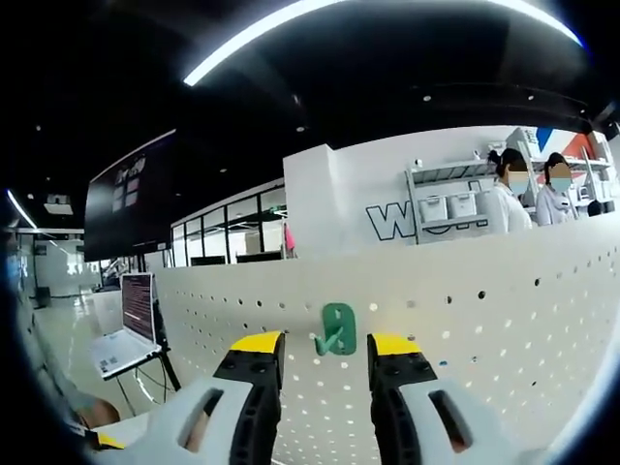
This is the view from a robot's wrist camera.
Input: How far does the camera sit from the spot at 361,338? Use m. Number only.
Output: 0.137
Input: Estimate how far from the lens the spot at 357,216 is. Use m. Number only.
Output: 2.685
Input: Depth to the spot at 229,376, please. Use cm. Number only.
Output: 5.7
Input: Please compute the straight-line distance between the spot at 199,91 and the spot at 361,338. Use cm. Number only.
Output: 245.8
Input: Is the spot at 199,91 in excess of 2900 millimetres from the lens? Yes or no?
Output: no
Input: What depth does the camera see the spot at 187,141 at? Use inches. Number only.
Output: 85.1
